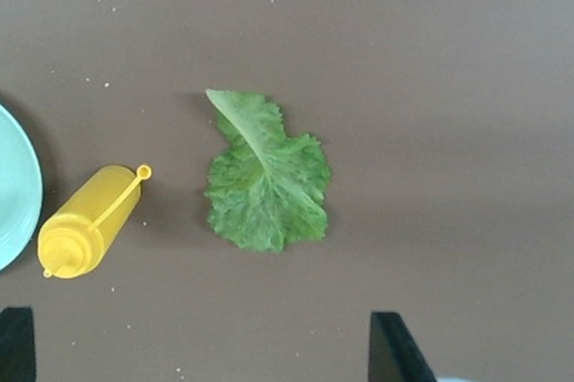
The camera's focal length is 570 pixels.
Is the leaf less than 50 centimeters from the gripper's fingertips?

yes

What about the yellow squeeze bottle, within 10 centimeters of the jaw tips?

no

